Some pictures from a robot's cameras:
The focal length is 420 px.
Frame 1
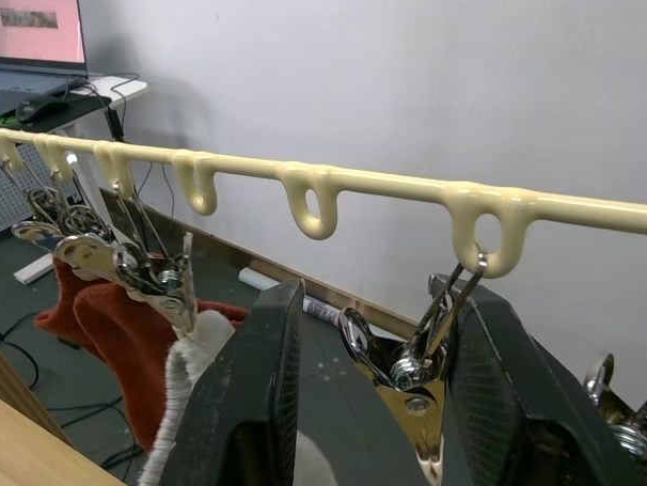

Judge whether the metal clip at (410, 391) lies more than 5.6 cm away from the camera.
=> yes
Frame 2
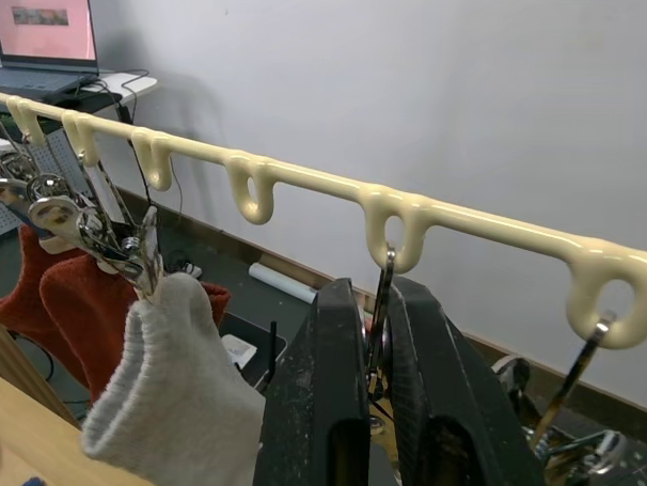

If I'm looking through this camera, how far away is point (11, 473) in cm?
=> about 30.2 cm
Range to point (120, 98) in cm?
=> about 94.8 cm
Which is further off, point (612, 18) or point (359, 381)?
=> point (612, 18)
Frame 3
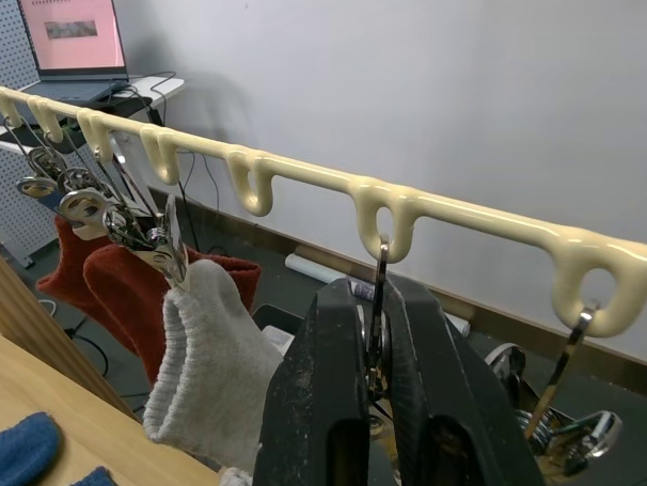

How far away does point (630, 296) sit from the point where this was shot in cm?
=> about 8.6 cm
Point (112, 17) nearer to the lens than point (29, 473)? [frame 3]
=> no
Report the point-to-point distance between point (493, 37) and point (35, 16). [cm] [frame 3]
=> about 119.2 cm
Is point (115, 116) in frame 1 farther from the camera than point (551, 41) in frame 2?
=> yes
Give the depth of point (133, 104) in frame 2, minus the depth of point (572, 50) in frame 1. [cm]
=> 33.2 cm
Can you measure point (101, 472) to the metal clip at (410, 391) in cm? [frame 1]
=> about 30.8 cm
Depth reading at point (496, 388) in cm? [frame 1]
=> about 6.6 cm
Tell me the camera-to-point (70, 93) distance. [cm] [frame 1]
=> about 98.9 cm
